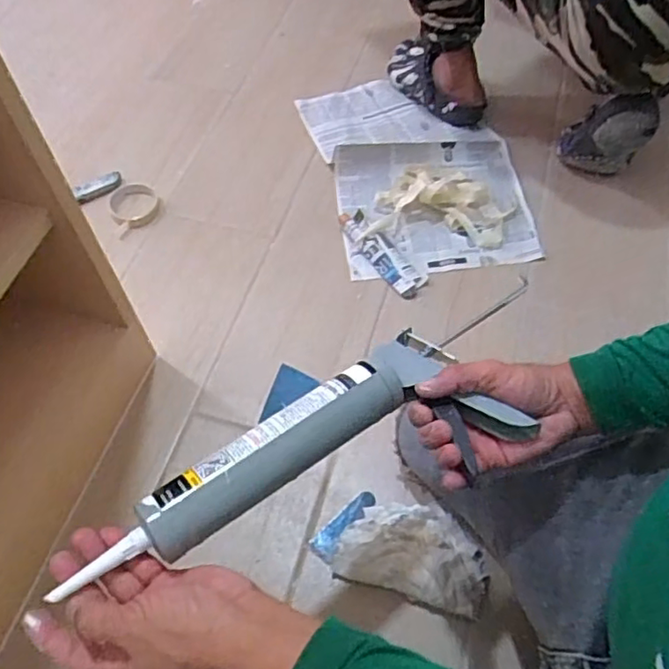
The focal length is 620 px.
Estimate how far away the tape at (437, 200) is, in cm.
98.9
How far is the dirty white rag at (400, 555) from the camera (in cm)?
70.4
